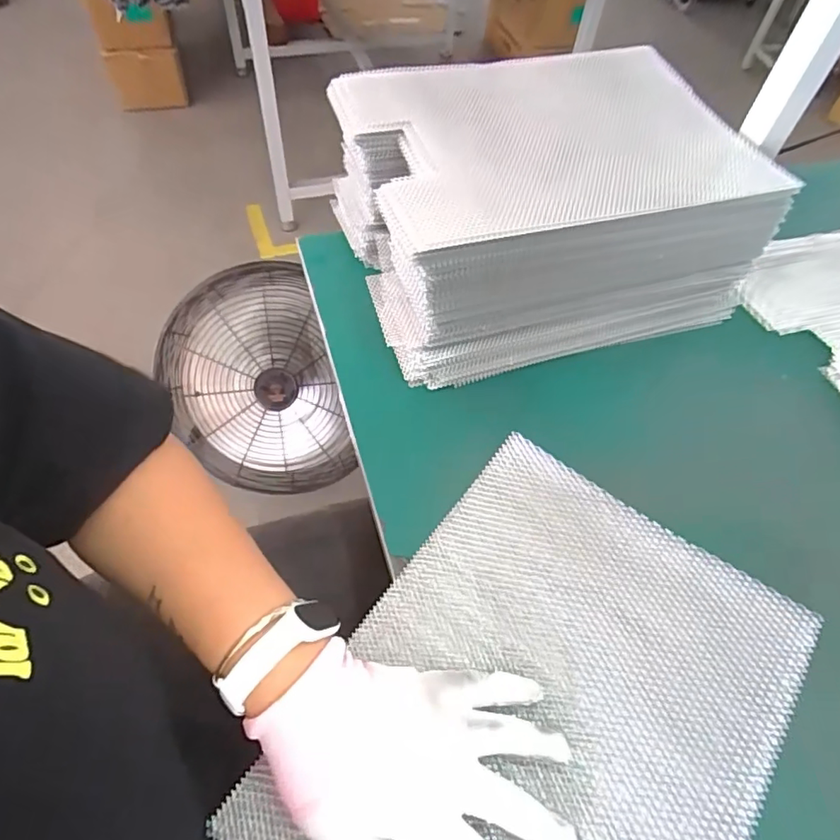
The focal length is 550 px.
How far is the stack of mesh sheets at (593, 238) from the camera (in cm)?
52.9
